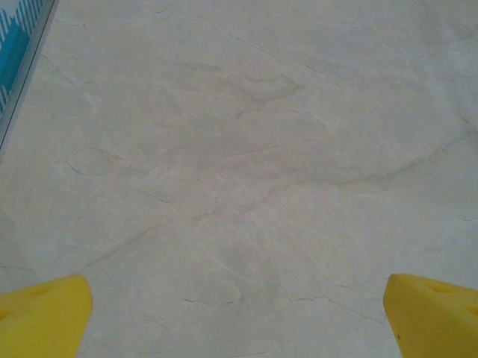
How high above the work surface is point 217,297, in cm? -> Its height is 0.0 cm.
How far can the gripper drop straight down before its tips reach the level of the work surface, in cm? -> I'd estimate 21.1 cm.
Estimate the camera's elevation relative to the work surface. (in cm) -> It's 30.9 cm up.
